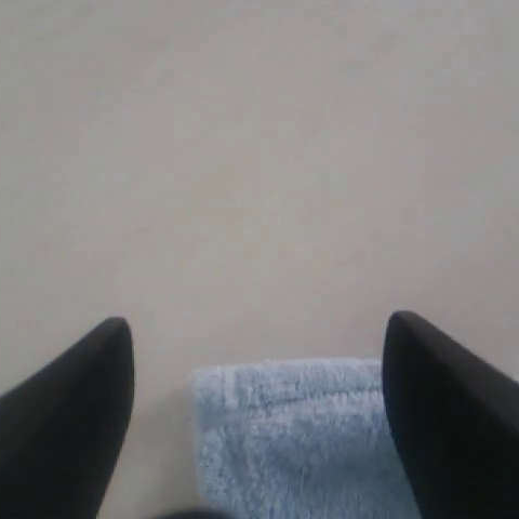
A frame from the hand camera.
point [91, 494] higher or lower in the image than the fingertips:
Lower.
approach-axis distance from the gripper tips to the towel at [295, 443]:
55 millimetres.
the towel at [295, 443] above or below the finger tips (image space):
Below.
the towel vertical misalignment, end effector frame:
68 millimetres down.
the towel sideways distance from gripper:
12 millimetres right.
